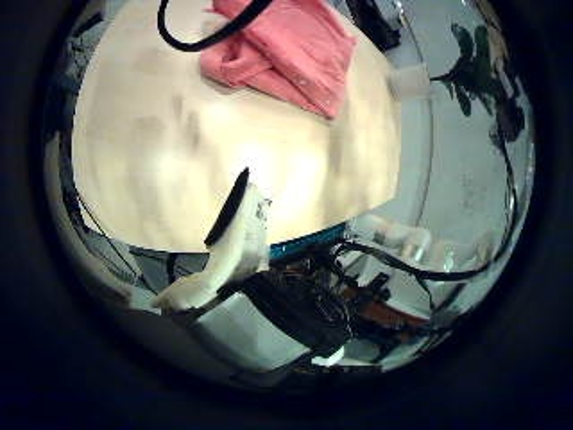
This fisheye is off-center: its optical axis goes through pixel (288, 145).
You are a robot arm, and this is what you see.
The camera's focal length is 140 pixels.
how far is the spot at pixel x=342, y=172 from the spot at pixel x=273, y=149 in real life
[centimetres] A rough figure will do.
~23 cm
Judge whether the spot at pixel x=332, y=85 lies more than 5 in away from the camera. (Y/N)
Y
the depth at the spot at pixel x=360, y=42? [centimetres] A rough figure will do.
Somewhere near 42 cm.
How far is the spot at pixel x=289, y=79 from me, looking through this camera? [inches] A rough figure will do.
Its depth is about 9 in.
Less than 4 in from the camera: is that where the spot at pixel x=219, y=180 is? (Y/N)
N
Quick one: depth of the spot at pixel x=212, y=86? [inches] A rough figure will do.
That's 8 in.
